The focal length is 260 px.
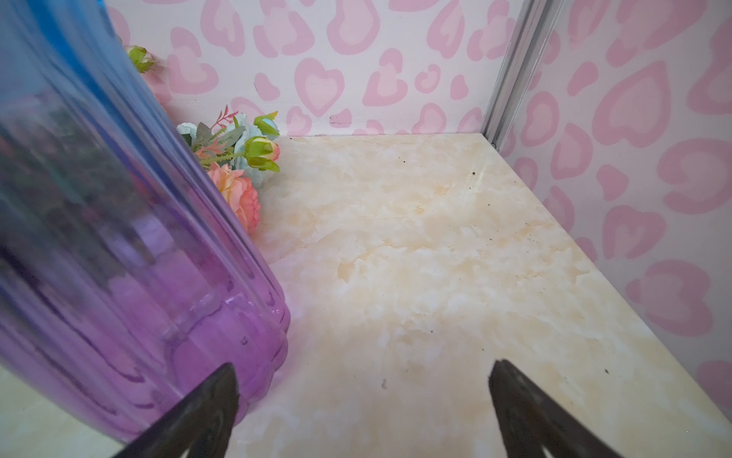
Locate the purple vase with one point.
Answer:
[118,237]

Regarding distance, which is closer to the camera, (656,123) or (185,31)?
(656,123)

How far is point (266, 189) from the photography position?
0.995 ft

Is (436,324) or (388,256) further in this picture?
(388,256)

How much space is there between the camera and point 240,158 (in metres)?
0.25

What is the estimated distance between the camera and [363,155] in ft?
1.20

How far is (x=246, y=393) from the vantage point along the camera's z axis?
0.15 metres

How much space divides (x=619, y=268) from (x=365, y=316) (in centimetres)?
29.0

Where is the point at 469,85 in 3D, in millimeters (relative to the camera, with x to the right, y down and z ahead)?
(168, -216, 408)

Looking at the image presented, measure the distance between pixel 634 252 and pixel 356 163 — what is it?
321mm

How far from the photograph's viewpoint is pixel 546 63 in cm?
35.5

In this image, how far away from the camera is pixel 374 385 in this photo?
0.557 ft

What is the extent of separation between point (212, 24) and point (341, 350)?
396mm

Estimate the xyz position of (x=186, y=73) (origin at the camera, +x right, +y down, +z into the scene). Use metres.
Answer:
(-0.246, -0.204, 0.355)

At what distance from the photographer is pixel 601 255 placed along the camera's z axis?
0.30 metres

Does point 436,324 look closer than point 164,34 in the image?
Yes

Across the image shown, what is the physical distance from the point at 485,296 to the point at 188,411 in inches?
8.38

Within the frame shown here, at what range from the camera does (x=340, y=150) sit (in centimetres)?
36.9
